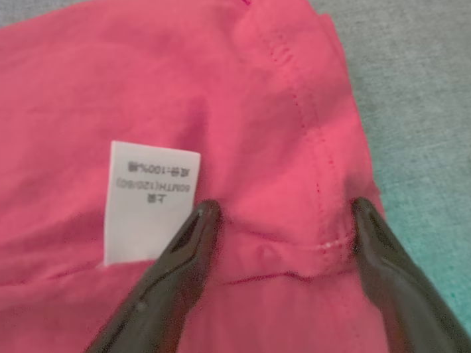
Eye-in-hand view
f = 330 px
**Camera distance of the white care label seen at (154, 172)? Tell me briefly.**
In camera coordinates, the white care label seen at (154, 172) has a depth of 3.6 inches.

